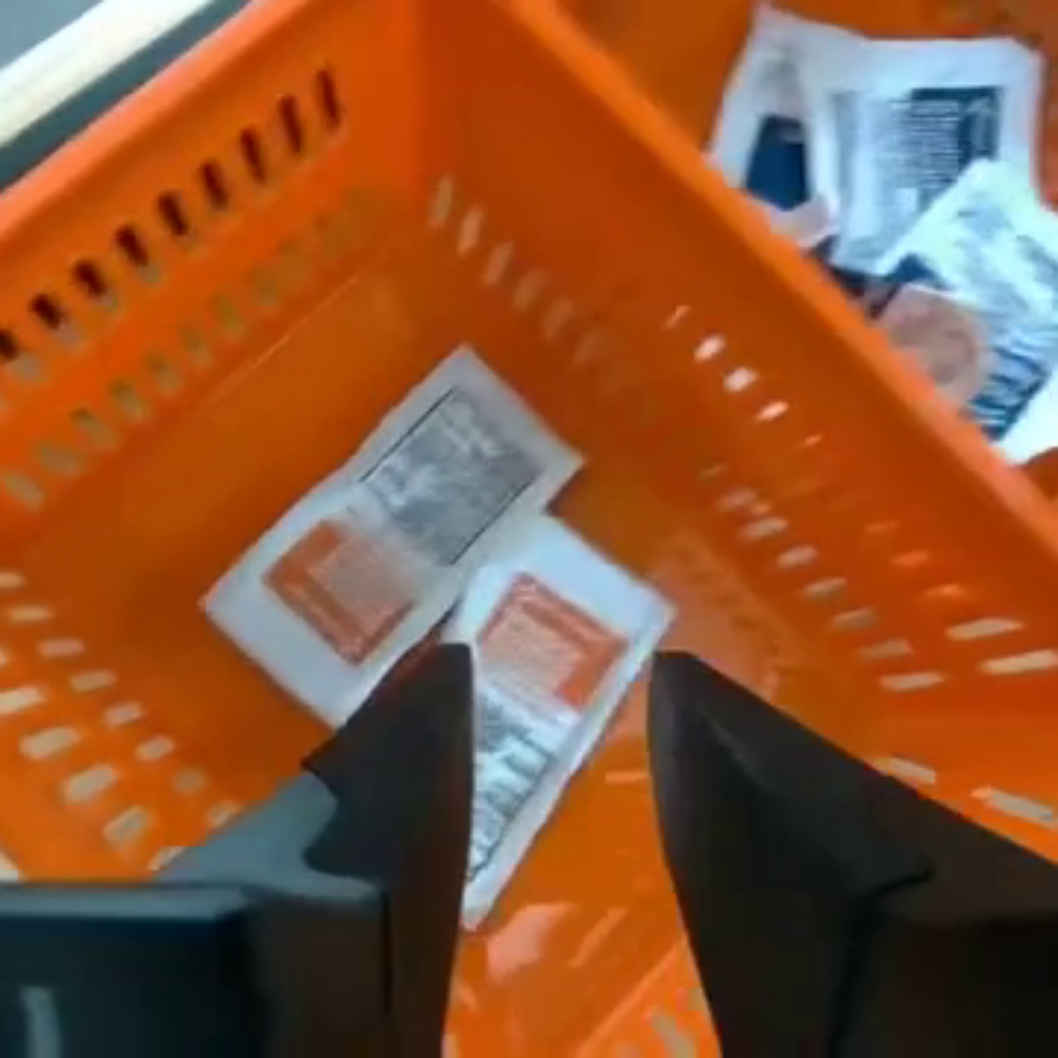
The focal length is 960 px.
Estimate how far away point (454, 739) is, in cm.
8.2
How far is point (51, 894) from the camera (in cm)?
3.6
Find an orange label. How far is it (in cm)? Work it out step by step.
Position in the image: (551, 650)
Edge pixels: (491, 615), (597, 684)
Span in the image = √((597 - 491)² + (684 - 615)²) = 126 px
Actual span ≈ 2.1 cm
Depth = focal length · actual span / span in the image = 960 · 2.1 / 126 = 16.0 cm
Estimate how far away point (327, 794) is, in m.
0.07
